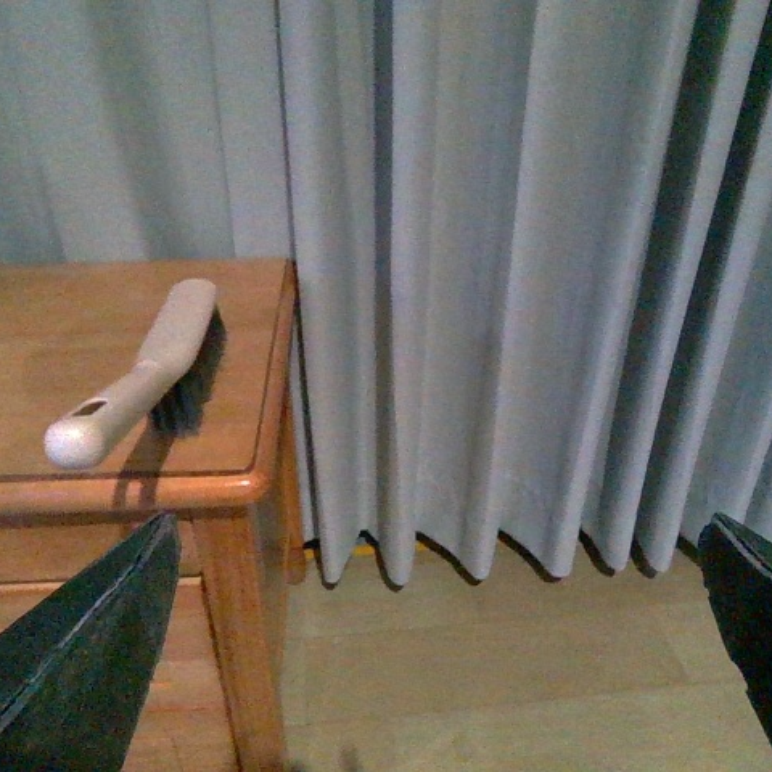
Measured only along the gripper's pointing direction, how far away from the fingertips is the brush at x=166, y=385? Approx. 27.3 centimetres.
Which side of the fingers is the brush at x=166, y=385 on, and how far over? 14.4 centimetres to the left.
